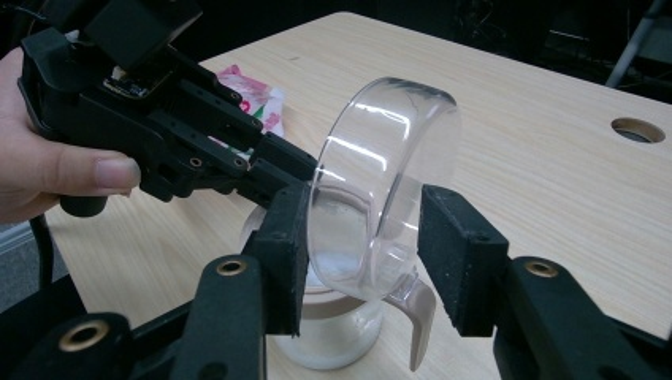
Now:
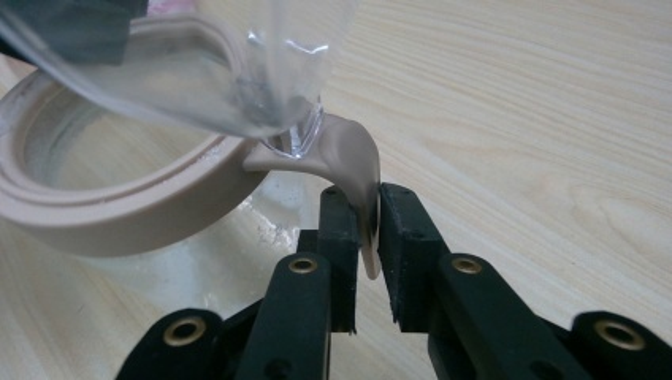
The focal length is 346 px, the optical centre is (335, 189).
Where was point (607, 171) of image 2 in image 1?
[597, 285]
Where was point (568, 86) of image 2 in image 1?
[570, 216]
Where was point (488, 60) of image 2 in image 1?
[513, 189]
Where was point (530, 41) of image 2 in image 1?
[543, 177]
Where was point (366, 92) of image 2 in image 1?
hidden
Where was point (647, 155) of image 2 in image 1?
[625, 276]
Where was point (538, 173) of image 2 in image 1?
hidden
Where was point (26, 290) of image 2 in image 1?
hidden
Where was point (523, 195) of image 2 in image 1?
hidden
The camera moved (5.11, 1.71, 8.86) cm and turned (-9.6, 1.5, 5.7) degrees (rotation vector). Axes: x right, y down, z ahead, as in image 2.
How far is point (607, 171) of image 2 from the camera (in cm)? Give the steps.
Same point in image 1: (597, 285)
Lens distortion: small
With the camera's turn undone = (597, 285) rotated by (9.6, -1.5, -5.7) degrees = (582, 199)
Disparity in y = 199 - 171 = 28 px
Pixels from centre = 199 - 189 = 10 px
Depth = (focal length * move down - pixels from centre * move ahead) / disparity = (346 * 1.71 - 10 * 8.86) / 28 = (591.66 - 88.6) / 28 = 503.06 / 28 = 18.0 cm
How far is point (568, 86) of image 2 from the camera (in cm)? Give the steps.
Same point in image 1: (570, 216)
Lens distortion: small
With the camera's turn undone = (570, 216) rotated by (9.6, -1.5, -5.7) degrees = (557, 135)
Disparity in y = 135 - 86 = 49 px
Pixels from centre = 135 - 189 = -54 px
Depth = (focal length * move down - pixels from centre * move ahead) / disparity = (346 * 1.71 - (-54) * 8.86) / 49 = (591.66 - (-478.44)) / 49 = 1070.1 / 49 = 21.8 cm
